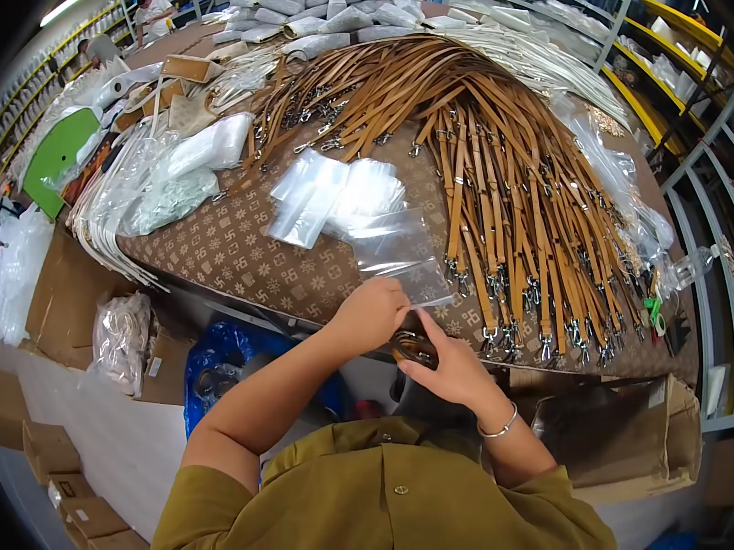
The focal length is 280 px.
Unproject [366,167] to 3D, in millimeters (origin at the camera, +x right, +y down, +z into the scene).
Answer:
(-2, -192, 483)

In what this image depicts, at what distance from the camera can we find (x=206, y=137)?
1.493 feet

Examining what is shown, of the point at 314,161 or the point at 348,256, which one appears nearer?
the point at 348,256

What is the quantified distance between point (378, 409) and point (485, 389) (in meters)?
0.705

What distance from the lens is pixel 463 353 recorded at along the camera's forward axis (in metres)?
0.313

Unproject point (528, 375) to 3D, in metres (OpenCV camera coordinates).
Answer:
(0.534, 0.337, 0.788)

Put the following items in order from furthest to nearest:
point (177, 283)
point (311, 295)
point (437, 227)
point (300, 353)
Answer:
1. point (177, 283)
2. point (437, 227)
3. point (311, 295)
4. point (300, 353)

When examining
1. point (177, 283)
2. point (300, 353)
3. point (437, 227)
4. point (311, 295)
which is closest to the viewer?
point (300, 353)

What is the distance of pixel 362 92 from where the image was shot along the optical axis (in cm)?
57.0

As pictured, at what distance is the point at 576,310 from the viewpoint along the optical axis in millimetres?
378

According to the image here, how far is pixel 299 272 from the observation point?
16.79 inches

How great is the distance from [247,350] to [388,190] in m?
0.776

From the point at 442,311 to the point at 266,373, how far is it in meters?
0.255

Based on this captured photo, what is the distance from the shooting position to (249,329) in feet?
3.277

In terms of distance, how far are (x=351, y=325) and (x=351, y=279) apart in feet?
0.396

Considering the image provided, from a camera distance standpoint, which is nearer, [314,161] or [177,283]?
[314,161]

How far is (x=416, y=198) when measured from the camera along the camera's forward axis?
486 mm

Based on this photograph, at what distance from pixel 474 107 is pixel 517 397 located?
0.911 meters

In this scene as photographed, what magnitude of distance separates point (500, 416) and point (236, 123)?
73.2 centimetres

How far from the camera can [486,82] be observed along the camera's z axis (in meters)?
0.500

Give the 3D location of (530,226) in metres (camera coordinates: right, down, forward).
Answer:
(0.292, -0.089, 0.443)

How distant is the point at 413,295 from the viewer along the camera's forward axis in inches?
16.05

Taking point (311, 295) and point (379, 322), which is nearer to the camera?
point (379, 322)
